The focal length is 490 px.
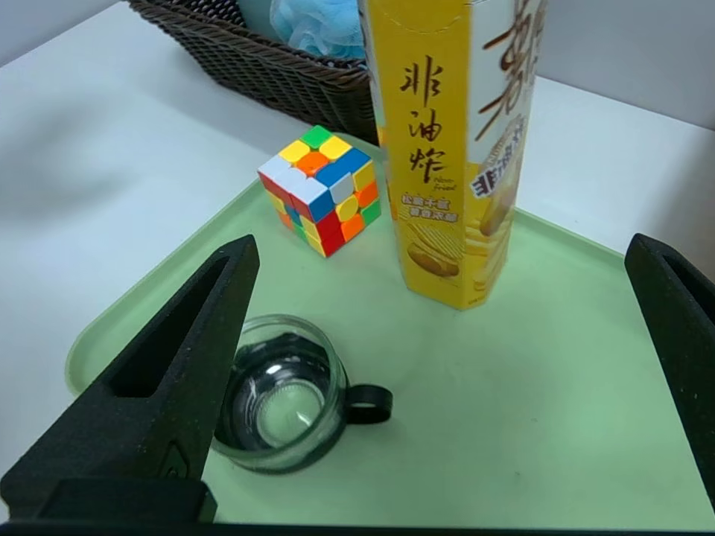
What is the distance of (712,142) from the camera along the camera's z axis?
35.1 centimetres

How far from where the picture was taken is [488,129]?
18.7 cm

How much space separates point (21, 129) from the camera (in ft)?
1.673

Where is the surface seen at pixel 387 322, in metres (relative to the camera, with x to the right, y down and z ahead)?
(0.020, 0.035, 0.308)

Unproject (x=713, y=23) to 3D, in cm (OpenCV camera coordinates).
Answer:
(24.7, -17.0, 31.5)

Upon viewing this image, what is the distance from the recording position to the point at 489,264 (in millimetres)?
273

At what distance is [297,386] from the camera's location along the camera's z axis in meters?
0.287

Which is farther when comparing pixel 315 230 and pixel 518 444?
pixel 315 230

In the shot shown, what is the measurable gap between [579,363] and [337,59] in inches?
9.48

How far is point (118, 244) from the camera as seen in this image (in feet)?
1.284

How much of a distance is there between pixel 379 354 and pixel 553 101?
0.277 metres

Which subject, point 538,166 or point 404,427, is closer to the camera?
point 404,427

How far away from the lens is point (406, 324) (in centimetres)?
30.6

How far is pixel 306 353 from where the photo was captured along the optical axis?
27.9cm

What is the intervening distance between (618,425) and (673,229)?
0.150 m

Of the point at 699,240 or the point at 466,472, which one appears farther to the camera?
the point at 699,240

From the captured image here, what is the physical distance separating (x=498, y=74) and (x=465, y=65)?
1.5 centimetres

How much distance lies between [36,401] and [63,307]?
70mm

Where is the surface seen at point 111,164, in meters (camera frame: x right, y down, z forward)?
(-0.219, -0.092, 0.453)

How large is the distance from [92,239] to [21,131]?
7.84 inches

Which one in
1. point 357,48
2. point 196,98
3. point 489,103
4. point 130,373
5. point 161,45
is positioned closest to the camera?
point 130,373

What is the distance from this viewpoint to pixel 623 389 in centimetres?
25.6

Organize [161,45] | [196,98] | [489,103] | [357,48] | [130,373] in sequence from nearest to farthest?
[130,373]
[489,103]
[357,48]
[196,98]
[161,45]
